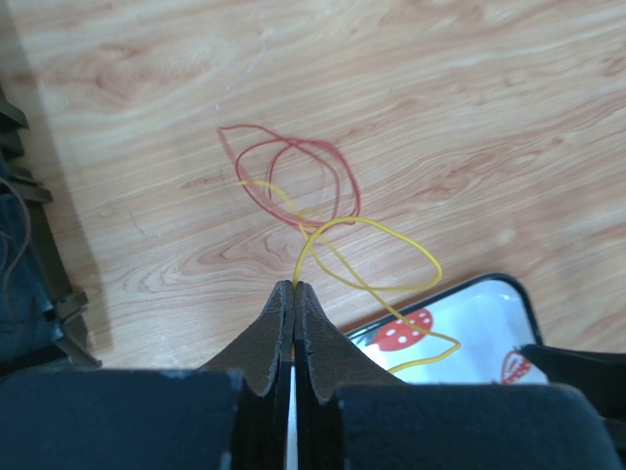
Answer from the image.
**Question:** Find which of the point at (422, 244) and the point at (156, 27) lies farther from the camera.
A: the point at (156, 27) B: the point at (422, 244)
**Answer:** B

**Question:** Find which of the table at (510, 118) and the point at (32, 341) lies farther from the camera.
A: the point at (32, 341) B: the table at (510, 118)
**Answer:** B

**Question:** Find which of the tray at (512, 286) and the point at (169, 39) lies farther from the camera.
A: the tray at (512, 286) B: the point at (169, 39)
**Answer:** A

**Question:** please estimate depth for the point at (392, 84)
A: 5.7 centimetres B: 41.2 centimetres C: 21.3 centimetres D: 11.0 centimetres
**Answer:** B

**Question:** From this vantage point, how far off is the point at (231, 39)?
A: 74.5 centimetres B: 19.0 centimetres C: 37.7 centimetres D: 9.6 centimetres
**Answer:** C

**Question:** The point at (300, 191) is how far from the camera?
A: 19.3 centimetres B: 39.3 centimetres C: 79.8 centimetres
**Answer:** B

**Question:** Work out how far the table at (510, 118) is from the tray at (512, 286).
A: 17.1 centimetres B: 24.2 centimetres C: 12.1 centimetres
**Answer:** A

